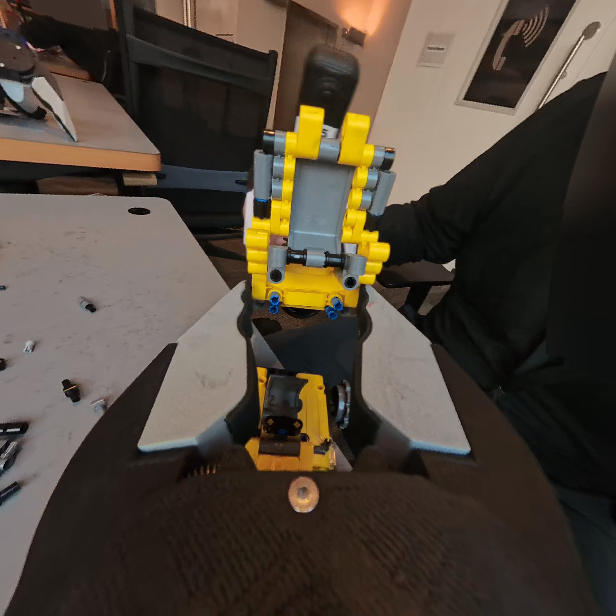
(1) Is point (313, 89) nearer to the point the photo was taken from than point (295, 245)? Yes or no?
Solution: No.
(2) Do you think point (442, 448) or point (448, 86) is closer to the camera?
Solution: Point (442, 448).
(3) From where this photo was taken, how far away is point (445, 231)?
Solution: Roughly 429 mm.
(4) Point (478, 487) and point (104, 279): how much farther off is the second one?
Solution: Roughly 264 mm.
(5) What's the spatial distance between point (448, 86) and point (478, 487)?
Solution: Roughly 3218 mm.
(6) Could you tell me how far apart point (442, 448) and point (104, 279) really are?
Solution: Roughly 385 mm.
